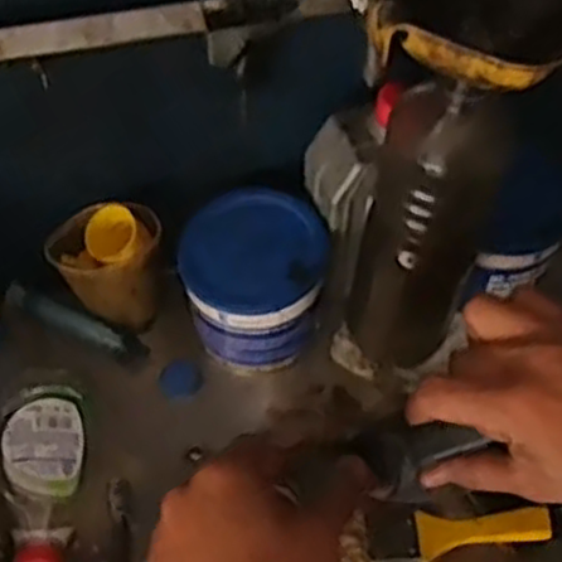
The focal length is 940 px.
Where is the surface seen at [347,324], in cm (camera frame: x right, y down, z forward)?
(5.0, 3.4, 71.8)

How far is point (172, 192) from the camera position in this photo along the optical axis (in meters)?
0.70

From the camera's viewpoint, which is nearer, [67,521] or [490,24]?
[490,24]

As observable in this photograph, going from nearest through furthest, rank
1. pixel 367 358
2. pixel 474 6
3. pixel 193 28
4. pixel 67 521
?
pixel 474 6 → pixel 193 28 → pixel 67 521 → pixel 367 358

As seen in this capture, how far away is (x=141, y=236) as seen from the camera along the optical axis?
672mm

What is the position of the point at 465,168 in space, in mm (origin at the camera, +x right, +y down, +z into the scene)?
(107, -64, 562)

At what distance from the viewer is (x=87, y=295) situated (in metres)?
0.68

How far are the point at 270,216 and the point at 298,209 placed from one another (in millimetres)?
21

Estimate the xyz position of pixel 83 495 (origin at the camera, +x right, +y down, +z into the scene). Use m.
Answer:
(-0.140, 0.152, 0.646)

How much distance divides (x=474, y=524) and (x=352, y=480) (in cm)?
19.2

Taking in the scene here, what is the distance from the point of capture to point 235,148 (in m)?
0.69

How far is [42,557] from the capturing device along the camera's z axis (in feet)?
1.97

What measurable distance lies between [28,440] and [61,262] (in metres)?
0.14

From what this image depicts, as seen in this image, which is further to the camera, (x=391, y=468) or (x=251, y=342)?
(x=251, y=342)

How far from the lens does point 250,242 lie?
663 millimetres

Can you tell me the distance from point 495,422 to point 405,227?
0.19 metres

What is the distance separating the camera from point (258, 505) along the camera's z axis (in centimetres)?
41.8

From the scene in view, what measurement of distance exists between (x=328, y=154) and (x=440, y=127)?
0.369 ft

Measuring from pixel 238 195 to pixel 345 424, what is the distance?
0.18 meters

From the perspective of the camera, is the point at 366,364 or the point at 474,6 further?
the point at 366,364

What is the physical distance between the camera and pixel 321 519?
426 mm

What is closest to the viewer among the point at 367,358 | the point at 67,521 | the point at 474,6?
the point at 474,6

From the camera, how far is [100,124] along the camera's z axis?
67.1 cm
